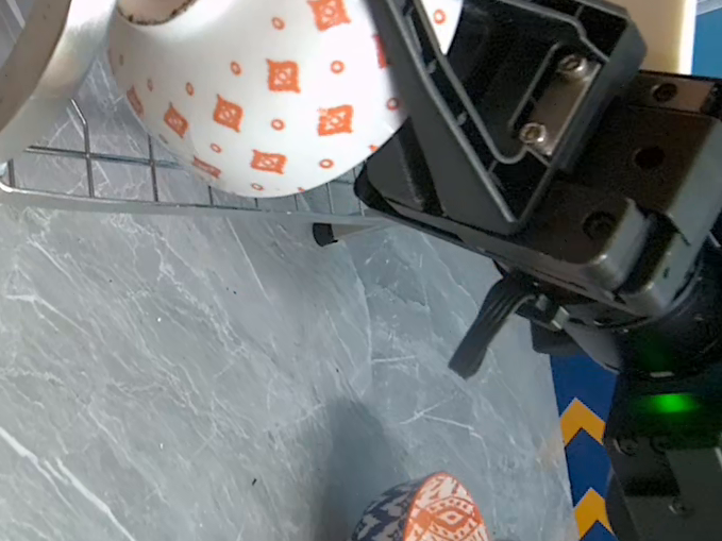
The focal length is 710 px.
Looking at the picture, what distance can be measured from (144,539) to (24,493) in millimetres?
65

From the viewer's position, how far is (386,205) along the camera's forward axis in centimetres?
26.2

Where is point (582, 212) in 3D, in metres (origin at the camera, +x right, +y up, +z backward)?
(0.053, 0.015, -0.209)

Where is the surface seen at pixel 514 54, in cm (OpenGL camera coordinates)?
(4.0, 5.7, -21.7)

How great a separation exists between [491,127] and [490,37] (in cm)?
2.9

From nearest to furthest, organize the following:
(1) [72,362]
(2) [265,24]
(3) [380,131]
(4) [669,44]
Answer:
(2) [265,24] < (3) [380,131] < (4) [669,44] < (1) [72,362]

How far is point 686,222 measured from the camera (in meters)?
0.21

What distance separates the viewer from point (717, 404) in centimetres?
29.4

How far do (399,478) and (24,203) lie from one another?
32.3 centimetres

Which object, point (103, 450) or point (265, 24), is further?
point (103, 450)

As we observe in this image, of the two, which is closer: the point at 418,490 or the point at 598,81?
the point at 598,81

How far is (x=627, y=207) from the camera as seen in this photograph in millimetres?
204

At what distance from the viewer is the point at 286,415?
0.41 m

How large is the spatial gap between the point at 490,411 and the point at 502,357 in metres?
0.06

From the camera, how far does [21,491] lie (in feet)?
0.82

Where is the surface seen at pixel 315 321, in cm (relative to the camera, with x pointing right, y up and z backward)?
(-3.1, -2.8, -45.0)

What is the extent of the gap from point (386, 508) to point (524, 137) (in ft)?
0.79

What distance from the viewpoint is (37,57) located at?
5.05 inches

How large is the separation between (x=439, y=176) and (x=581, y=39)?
49 millimetres

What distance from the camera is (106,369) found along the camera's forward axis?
0.967ft

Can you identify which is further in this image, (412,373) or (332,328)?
(412,373)

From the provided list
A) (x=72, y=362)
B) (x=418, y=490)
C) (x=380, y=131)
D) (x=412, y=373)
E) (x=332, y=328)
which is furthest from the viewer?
(x=412, y=373)

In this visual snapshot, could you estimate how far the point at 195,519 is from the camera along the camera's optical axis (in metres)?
0.33
